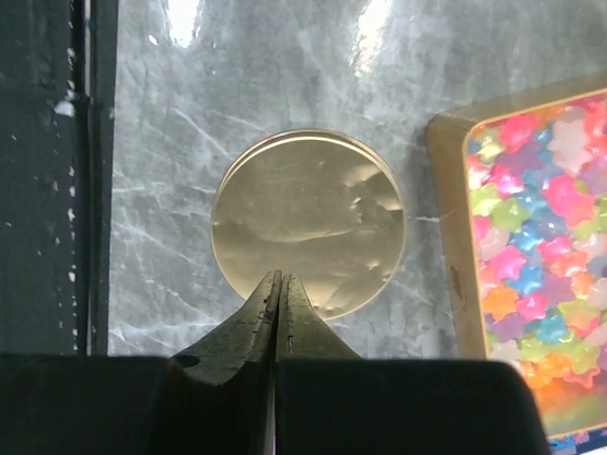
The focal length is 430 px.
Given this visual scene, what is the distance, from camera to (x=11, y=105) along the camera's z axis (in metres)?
0.219

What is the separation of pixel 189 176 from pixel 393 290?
13.9 centimetres

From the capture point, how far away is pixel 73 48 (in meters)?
0.215

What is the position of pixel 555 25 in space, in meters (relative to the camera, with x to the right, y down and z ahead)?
(0.131, -0.105, 0.223)

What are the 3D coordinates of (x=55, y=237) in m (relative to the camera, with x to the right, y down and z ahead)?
(-0.142, 0.006, 0.243)

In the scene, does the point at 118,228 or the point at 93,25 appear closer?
the point at 93,25

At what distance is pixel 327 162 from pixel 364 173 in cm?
1.6

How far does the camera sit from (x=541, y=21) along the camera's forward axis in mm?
222

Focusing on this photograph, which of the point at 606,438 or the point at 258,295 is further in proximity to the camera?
the point at 606,438

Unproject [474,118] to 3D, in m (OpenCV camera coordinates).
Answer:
(0.078, -0.050, 0.198)

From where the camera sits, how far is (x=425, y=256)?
0.261 metres

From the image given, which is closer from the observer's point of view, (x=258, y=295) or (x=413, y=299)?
(x=258, y=295)

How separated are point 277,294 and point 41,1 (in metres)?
0.196

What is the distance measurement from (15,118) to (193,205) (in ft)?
0.331

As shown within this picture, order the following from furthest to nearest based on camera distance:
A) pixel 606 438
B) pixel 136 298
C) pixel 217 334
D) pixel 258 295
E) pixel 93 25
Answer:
1. pixel 606 438
2. pixel 136 298
3. pixel 93 25
4. pixel 258 295
5. pixel 217 334

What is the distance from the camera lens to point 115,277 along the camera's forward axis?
0.255 metres

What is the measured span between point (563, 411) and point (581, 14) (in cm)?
22.9

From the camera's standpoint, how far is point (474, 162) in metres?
0.234

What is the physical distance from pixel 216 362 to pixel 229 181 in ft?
0.352

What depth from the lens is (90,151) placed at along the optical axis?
0.231 m

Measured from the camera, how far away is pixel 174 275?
0.256m

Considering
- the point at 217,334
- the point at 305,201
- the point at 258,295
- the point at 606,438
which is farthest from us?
the point at 606,438

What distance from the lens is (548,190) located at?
241mm
